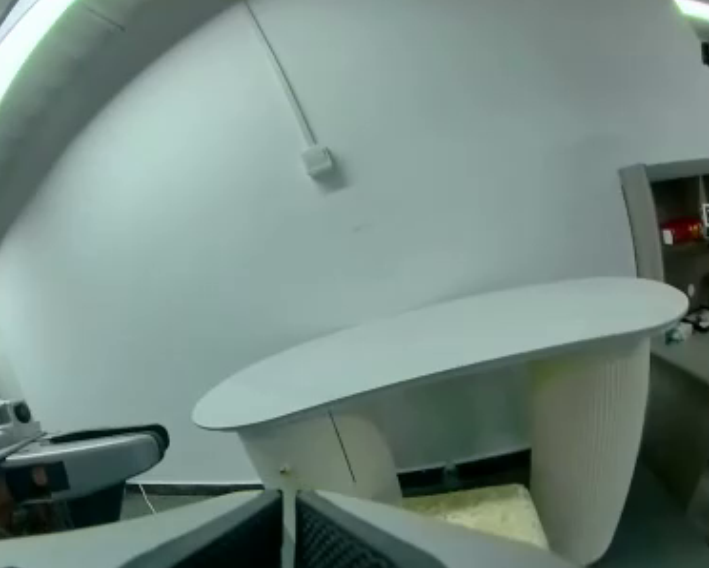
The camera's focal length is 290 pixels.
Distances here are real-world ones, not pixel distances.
The vector from the spot at pixel (324, 288) to the spot at pixel (448, 443) has a length of 29.5in.
The range from the camera to the spot at pixel (511, 340) is 20.5in.
The distance between the camera and the spot at pixel (496, 130) comes out to 36.7in.
From the viewpoint of this photo, the spot at pixel (448, 443) is 39.2in away.
Comparing how far the spot at pixel (324, 288) and the spot at pixel (248, 372) are from the camera, the nearer is the spot at pixel (248, 372).
In camera coordinates, the spot at pixel (378, 283) has a depth of 40.0in.
From the viewpoint of this photo, the spot at pixel (208, 206) is 41.4in away.
